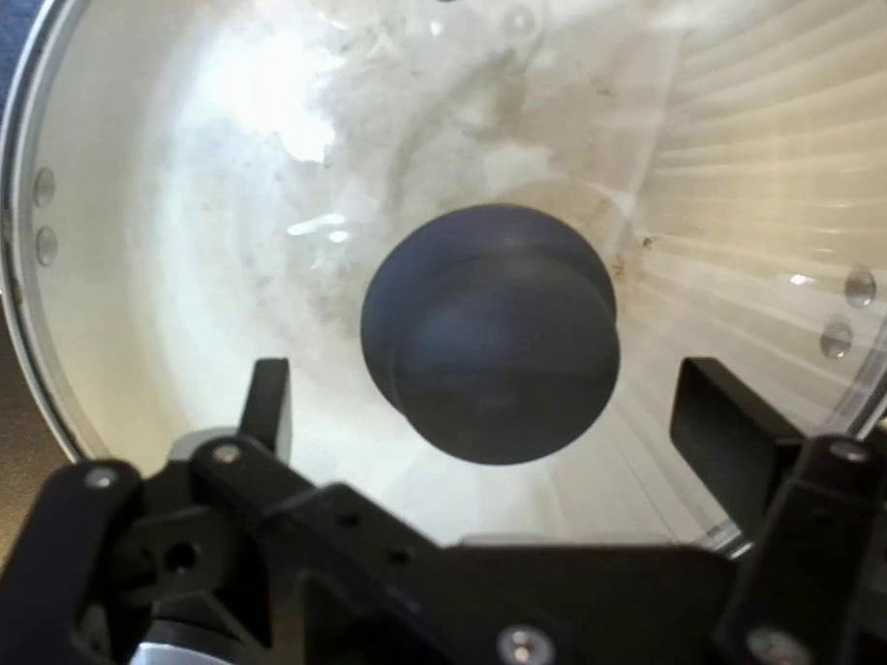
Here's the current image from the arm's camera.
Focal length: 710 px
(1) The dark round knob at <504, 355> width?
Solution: About 6.2 centimetres.
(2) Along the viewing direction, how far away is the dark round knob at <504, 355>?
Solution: The camera is 16.1 centimetres from the dark round knob at <504, 355>.
